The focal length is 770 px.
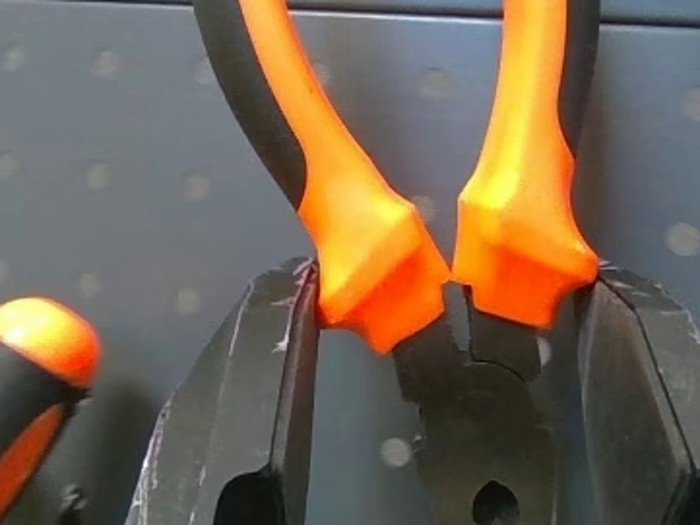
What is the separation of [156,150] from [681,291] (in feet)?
0.375

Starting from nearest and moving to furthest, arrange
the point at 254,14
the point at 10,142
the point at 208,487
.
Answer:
the point at 208,487 → the point at 254,14 → the point at 10,142

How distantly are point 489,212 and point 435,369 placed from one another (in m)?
0.023

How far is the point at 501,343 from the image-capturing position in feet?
0.337

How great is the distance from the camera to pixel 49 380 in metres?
0.142

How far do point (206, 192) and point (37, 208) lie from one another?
4.4cm

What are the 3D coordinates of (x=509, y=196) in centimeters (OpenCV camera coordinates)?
(2.0, -0.8, 9.4)

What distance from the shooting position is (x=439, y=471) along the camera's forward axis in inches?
4.07

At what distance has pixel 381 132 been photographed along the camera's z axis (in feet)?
0.520

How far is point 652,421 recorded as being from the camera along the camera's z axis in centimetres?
8.0

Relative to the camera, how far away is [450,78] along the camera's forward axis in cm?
15.4

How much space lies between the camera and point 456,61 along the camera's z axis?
154mm

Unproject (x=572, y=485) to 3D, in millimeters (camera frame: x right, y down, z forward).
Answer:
(40, 39, 136)

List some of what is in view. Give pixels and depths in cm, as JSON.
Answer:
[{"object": "orange-and-black-handled pliers", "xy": [522, 68], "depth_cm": 9.4}]

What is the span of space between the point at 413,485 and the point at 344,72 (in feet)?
0.282

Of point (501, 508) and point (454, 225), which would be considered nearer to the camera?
point (501, 508)

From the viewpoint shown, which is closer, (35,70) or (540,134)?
(540,134)

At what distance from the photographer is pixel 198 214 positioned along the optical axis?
0.171 metres
